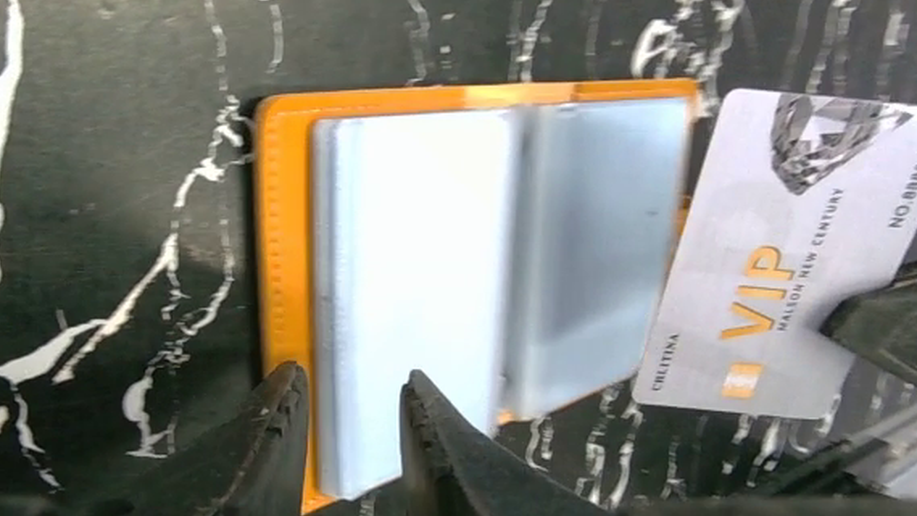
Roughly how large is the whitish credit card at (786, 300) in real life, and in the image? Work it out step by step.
Physical size ≈ 8.4 cm
Opposite edges: (751, 412), (849, 101)
Apparent size = √((849 − 751)² + (412 − 101)²) = 326 px
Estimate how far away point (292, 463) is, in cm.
11.4
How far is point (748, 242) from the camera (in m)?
0.17
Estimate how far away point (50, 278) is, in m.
0.13
